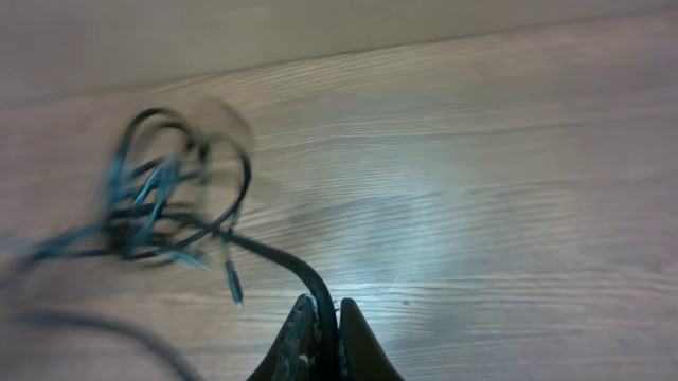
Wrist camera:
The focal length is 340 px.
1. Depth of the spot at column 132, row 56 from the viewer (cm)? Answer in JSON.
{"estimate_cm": 56.5}
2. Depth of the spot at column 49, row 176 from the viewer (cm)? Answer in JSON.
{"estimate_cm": 60.4}
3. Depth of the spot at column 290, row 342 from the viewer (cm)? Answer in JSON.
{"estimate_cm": 6.7}
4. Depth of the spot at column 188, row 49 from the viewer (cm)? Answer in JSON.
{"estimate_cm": 55.5}
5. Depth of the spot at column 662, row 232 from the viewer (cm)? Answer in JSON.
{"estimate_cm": 43.2}
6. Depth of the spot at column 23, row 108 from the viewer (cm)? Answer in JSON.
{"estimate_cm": 66.0}
